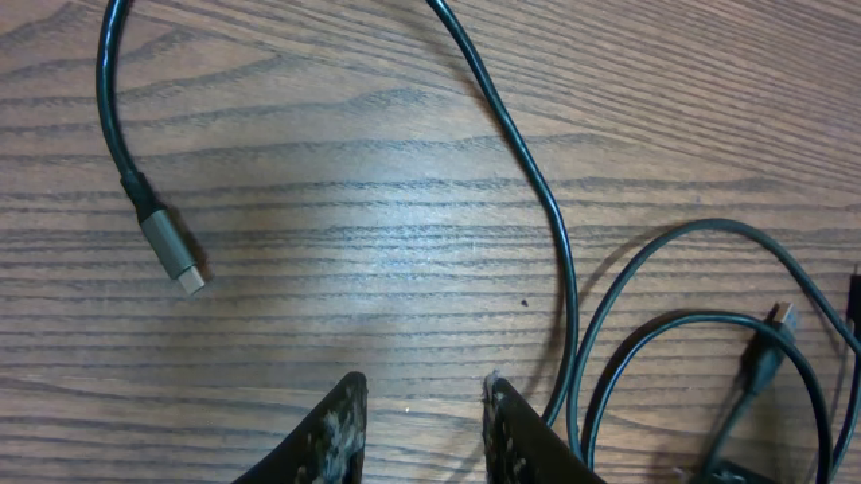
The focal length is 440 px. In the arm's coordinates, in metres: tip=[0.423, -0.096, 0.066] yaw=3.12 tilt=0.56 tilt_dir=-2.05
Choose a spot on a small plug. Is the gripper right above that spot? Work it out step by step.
Small plug: at (763, 355)
Going straight down, the gripper lands at: (376, 339)
Gap right in the image: about 0.188 m
Gap up in the image: about -0.014 m
Image right, in the arm's axes = (cos(yaw), sin(yaw)) = (cos(3.12), sin(3.12)) = (-1.000, 0.022)
Image up, in the arm's axes = (-sin(yaw), cos(yaw)) = (-0.022, -1.000)
Move = gap right * image right + gap up * image up = 0.188 * (-1.000, 0.022) + (-0.014) * (-0.022, -1.000) = (-0.188, 0.018) m
Target = tip + move = (0.423, -0.096) + (-0.188, 0.018) = (0.235, -0.078) m
Distance to move = sqrt((-0.188)^2 + 0.018^2) = 0.189 m
Lined up (within 0.02 m)? 0.189 >= 0.02, so no
